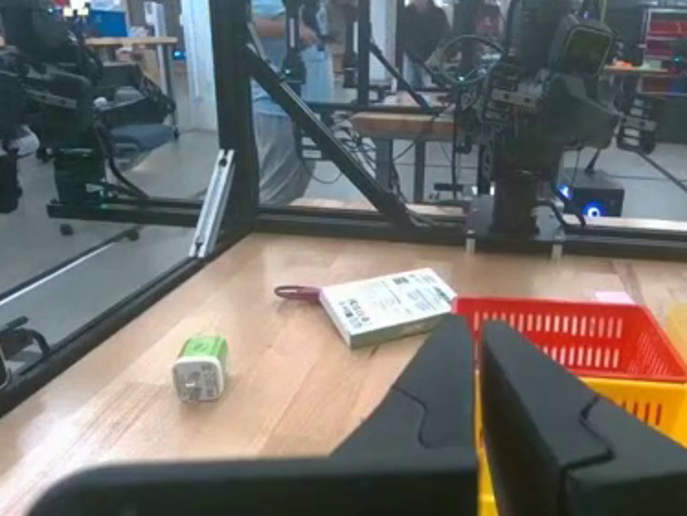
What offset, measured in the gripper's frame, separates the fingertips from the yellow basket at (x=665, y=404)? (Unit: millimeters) 131 right, 151 down, 213 forward
